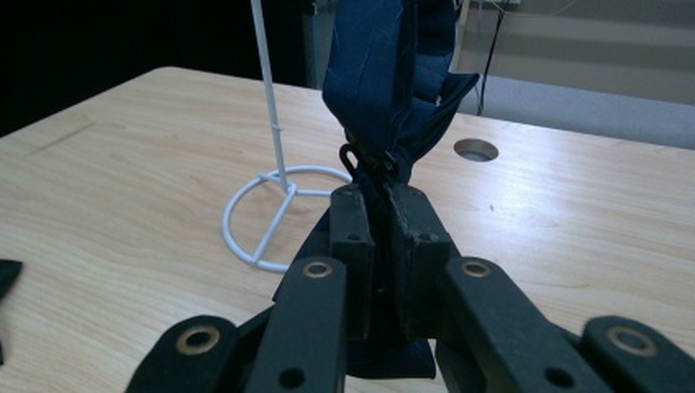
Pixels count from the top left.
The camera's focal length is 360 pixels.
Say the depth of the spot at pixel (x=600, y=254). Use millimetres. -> About 283 mm.
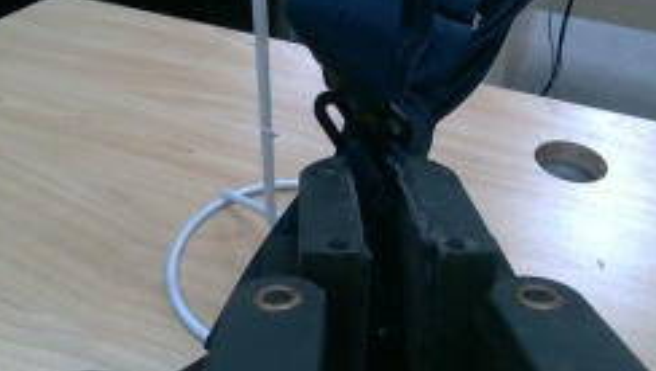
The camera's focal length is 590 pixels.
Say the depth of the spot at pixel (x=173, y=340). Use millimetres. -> About 288 mm.
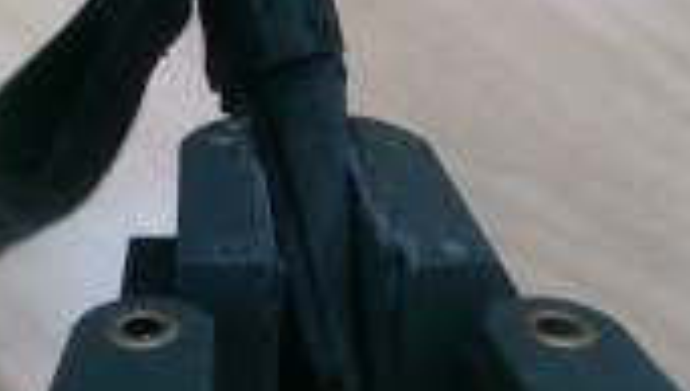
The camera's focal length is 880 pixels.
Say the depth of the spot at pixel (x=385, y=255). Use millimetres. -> About 79 mm.
